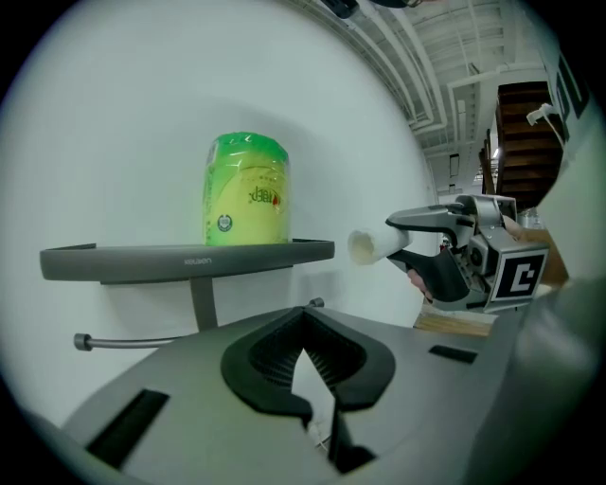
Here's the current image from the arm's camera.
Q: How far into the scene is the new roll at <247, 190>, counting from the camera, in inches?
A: Approximately 4.3 in.
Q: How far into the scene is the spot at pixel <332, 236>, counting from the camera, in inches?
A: Approximately 11.8 in.
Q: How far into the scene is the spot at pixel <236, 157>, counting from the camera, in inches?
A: Approximately 4.1 in.
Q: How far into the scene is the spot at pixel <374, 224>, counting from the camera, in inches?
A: Approximately 16.3 in.
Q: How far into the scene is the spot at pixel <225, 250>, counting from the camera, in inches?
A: Approximately 3.7 in.
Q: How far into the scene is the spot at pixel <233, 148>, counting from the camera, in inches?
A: Approximately 4.0 in.
